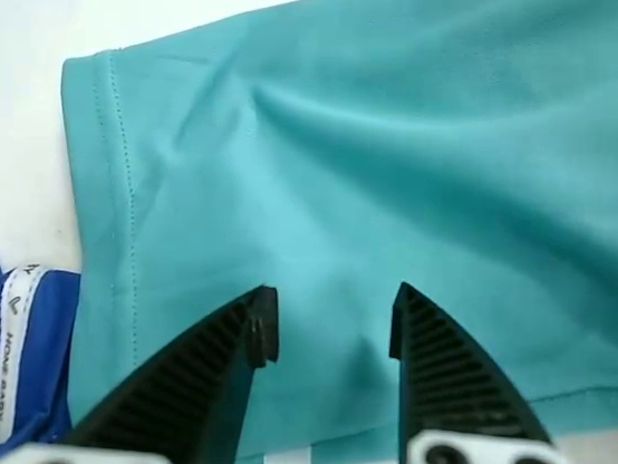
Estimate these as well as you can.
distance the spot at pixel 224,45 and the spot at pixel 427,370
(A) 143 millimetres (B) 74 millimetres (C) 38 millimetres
A
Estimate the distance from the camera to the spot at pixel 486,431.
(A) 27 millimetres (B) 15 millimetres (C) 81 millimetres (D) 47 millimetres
C
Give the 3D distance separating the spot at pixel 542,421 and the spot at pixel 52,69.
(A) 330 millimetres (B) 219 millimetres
B
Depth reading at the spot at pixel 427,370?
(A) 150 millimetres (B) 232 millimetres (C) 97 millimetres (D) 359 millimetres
C
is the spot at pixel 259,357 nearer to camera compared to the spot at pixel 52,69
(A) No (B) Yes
B
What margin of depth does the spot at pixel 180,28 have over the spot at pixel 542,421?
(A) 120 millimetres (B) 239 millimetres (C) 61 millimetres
C
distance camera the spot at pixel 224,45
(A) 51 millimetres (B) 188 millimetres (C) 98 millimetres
B
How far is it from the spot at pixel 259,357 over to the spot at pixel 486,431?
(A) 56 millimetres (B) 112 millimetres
A
